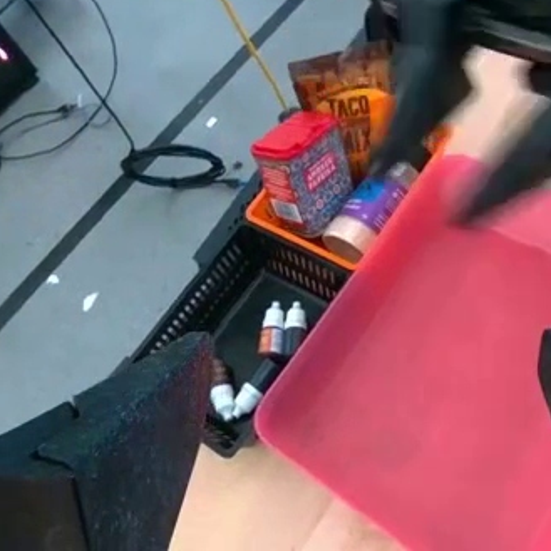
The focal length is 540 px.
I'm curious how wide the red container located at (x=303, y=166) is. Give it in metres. 0.07 metres
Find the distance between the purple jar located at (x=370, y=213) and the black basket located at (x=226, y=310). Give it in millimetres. 144 millimetres
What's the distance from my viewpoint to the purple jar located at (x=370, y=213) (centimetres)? 42 centimetres
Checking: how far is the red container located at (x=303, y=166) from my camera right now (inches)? 16 inches
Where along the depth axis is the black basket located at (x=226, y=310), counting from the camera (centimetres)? 45 centimetres
